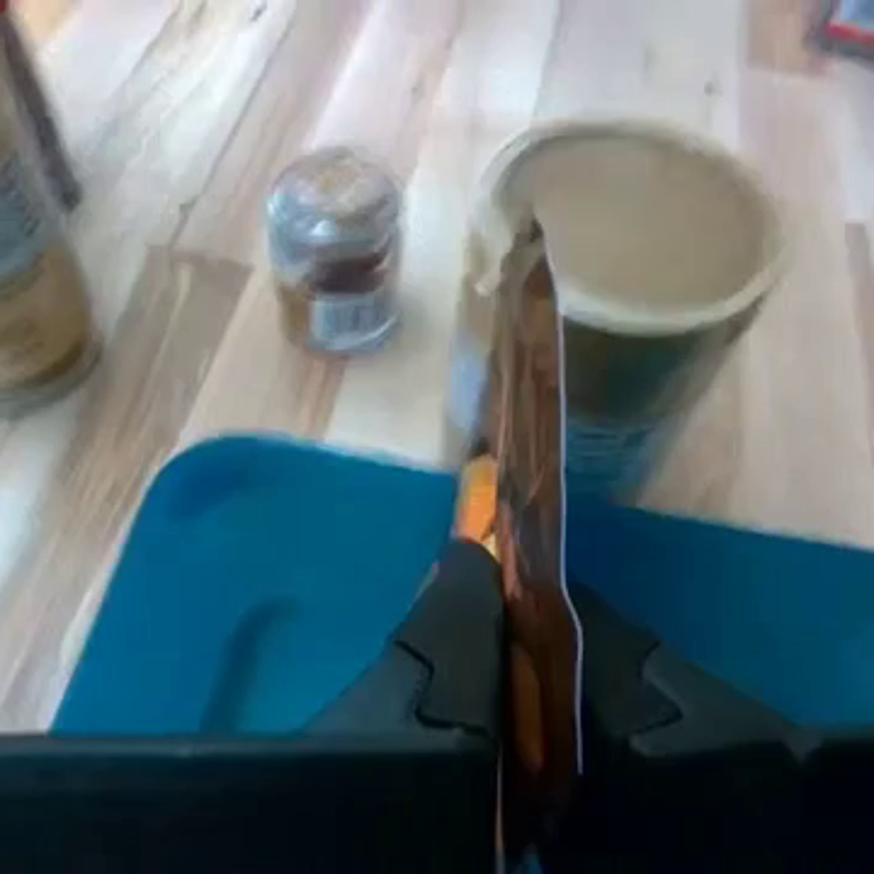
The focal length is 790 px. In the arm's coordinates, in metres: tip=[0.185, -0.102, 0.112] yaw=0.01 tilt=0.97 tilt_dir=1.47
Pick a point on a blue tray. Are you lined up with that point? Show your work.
Blue tray: pixel (268, 608)
Spot straight below the gripper: (387, 778)
Offset right in the image ≈ -0.036 m
Offset up in the image ≈ 0.037 m
Image right, in the arm's axes = (cos(yaw), sin(yaw)) = (cos(0.01), sin(0.01)) = (1.000, 0.010)
Image up, in the arm's axes = (-sin(yaw), cos(yaw)) = (-0.010, 1.000)
Move = offset right × image right + offset up × image up = -0.036 × (1.000, 0.010) + 0.037 × (-0.010, 1.000) = (-0.036, 0.037) m
New position = tip + move = (0.185, -0.102) + (-0.036, 0.037) = (0.149, -0.065) m
Distance to move = √((-0.036)² + 0.037²) = 0.052 m
Lined up (within 0.02 m)? 0.052 ≥ 0.02, so no
